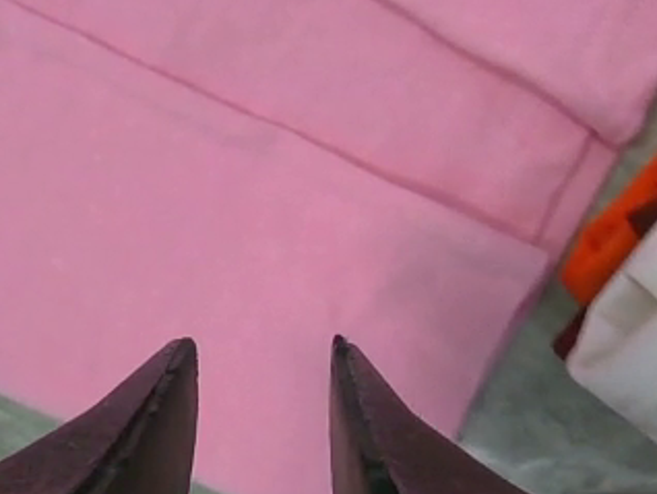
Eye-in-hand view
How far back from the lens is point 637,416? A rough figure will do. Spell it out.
Seventeen centimetres.
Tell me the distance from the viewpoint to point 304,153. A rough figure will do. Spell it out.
Twenty-three centimetres.
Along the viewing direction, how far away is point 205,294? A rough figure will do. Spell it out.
Twenty-four centimetres.
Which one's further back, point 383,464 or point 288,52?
Point 288,52.
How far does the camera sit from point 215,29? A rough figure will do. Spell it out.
Twenty-two centimetres.
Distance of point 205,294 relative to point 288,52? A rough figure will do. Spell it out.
Seven centimetres.
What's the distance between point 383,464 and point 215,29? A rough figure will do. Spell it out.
Sixteen centimetres.
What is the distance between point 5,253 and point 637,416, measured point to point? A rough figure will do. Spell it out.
Seventeen centimetres.
